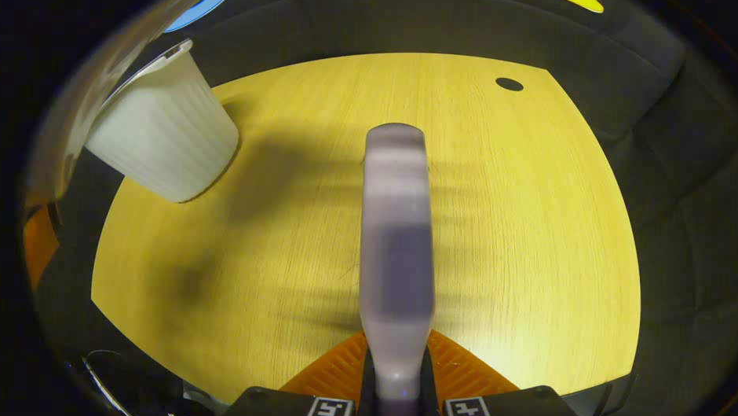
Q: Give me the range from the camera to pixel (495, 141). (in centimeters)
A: ~27 centimeters
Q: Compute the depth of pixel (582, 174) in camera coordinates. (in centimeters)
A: ~23 centimeters
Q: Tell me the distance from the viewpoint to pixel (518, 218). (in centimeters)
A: ~22 centimeters
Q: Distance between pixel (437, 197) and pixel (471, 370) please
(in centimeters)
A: ~19 centimeters
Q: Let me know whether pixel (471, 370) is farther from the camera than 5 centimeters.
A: yes
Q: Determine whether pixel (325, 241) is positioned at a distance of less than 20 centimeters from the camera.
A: no
